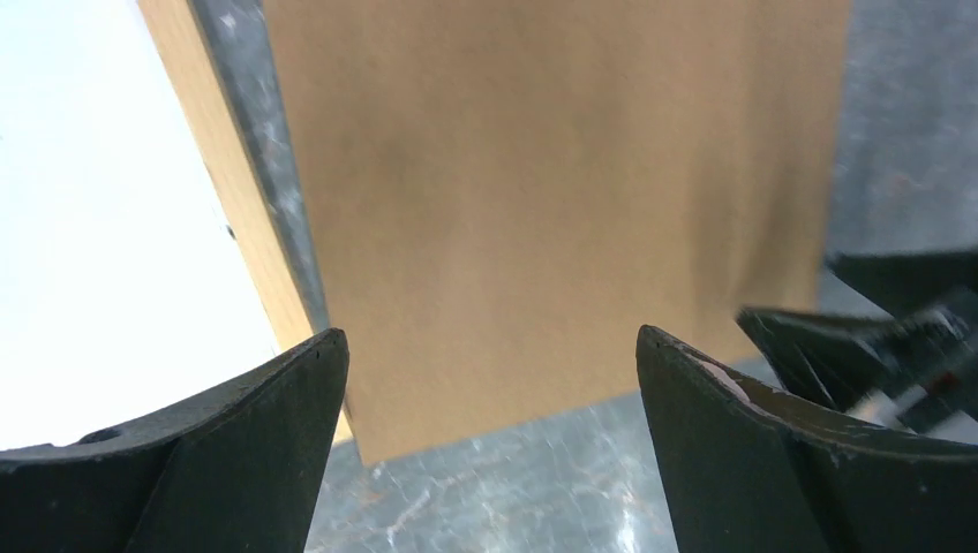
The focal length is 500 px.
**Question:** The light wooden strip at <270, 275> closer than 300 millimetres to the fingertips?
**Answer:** yes

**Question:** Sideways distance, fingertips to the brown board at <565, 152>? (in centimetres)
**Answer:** 3.7 right

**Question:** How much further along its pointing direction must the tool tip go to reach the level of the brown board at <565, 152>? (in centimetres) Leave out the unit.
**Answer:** 12.8

